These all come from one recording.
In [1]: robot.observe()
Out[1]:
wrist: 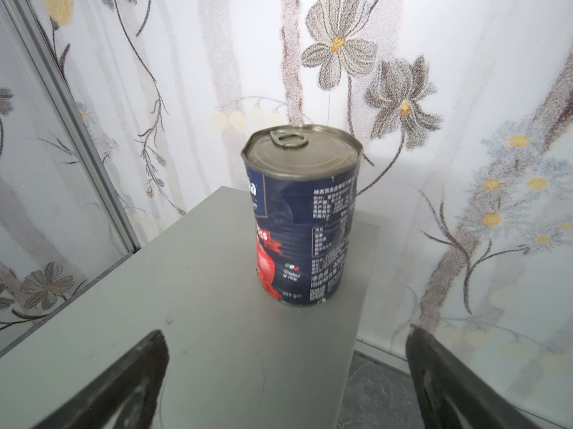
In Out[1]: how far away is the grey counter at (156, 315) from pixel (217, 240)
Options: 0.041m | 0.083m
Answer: 0.083m
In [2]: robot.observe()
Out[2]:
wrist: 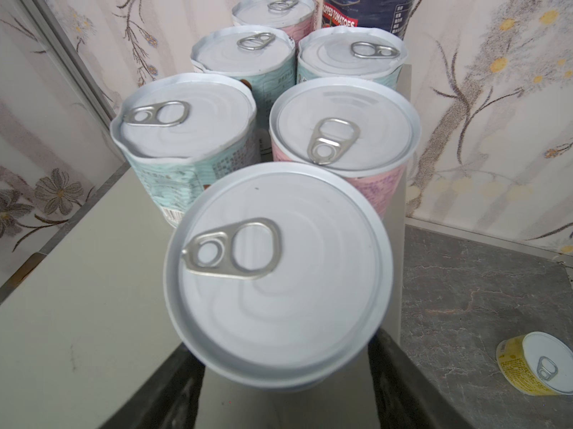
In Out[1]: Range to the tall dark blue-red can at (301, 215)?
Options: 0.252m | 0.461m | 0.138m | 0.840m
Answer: 0.138m
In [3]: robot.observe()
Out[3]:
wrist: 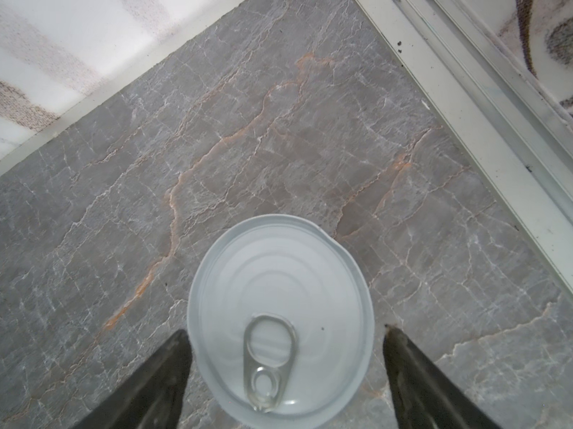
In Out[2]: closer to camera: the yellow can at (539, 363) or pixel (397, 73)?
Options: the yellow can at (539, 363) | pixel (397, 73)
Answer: pixel (397, 73)
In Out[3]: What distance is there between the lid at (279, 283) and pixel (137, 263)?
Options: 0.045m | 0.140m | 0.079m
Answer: 0.140m
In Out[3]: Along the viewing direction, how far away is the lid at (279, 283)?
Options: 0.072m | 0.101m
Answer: 0.101m
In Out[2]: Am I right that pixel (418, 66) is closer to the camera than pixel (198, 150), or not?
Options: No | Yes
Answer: No
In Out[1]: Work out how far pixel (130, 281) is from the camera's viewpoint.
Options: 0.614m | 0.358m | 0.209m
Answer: 0.209m
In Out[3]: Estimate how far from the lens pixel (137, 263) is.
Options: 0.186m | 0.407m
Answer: 0.186m
